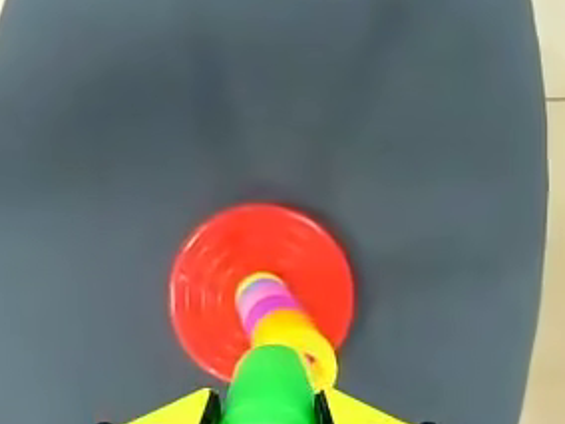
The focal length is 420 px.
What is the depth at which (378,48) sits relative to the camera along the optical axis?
1.400 feet

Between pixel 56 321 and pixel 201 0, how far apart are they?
37.0 cm

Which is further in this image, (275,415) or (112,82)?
(112,82)

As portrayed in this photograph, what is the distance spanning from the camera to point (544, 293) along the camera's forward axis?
122.6 centimetres

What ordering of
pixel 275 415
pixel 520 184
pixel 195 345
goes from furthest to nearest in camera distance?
1. pixel 520 184
2. pixel 195 345
3. pixel 275 415

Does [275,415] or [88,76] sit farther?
[88,76]

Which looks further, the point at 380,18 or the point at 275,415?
the point at 380,18

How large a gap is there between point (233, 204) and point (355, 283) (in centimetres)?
14.0

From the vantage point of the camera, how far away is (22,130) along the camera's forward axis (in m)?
0.385

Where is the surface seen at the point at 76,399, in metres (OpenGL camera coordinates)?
(-0.213, -0.189, -0.365)

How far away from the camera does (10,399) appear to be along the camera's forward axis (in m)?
0.357

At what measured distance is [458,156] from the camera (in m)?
0.422

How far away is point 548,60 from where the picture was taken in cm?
131.3

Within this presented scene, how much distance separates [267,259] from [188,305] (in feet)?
0.270

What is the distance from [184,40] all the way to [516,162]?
38.9 centimetres

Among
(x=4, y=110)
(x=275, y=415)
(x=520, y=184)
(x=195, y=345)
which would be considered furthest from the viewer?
(x=520, y=184)

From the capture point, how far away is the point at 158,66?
0.404 meters

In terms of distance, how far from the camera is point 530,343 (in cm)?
41.0

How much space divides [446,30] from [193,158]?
12.76 inches

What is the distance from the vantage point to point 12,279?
370mm

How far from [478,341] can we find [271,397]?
1.261 ft

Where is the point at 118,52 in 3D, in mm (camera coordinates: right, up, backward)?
(-173, 172, -401)

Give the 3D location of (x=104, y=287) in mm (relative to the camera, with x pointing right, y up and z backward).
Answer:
(-173, -72, -379)
